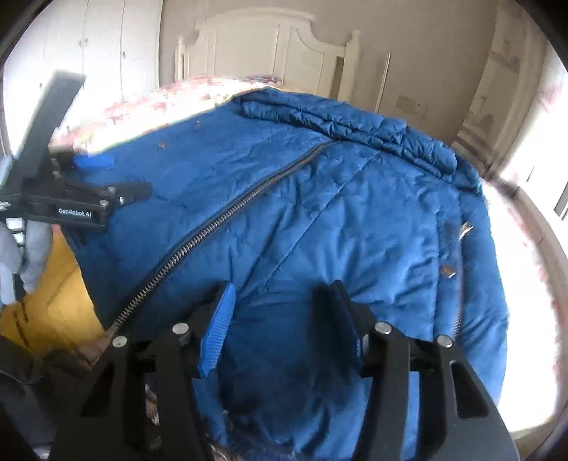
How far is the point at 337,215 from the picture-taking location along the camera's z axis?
0.165m

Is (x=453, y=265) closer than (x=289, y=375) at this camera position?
No

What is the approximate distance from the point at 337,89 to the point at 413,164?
1065 millimetres

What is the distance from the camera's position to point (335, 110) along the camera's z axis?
13.24 inches

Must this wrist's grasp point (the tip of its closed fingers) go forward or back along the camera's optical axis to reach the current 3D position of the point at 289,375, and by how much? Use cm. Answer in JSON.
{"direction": "back", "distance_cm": 3.7}

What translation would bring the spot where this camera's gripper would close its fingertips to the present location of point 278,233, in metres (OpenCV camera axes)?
(-0.005, -0.037, 0.016)

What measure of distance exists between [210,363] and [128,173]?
0.709 feet

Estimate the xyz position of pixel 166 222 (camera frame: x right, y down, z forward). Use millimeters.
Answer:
(-84, -8, 141)

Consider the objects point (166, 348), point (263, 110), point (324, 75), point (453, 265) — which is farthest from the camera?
point (324, 75)

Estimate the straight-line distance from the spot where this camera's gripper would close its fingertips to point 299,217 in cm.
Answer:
5.6

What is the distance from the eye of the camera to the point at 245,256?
134 mm

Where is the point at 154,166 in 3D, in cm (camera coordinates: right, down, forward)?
(-13.9, -7.2, 20.0)

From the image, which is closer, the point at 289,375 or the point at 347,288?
the point at 289,375

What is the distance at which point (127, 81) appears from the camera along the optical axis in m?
1.322

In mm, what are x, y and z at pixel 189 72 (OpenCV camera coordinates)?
(-821, -1400, 1388)

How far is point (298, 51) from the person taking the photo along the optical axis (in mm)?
980

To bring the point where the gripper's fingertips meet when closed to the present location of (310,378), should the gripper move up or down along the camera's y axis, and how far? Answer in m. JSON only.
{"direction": "down", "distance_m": 0.036}

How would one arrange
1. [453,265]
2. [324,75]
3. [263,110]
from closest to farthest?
[453,265]
[263,110]
[324,75]

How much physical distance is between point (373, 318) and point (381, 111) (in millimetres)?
1293

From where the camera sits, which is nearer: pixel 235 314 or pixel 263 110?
pixel 235 314

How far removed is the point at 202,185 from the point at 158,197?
4.0 cm

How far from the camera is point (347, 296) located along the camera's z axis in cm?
10.2

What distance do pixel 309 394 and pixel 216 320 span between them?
5.8 centimetres

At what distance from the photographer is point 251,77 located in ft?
3.313

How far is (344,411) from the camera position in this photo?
78 millimetres

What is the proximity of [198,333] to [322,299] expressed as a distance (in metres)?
0.074

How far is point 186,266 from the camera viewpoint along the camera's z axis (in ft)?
0.403
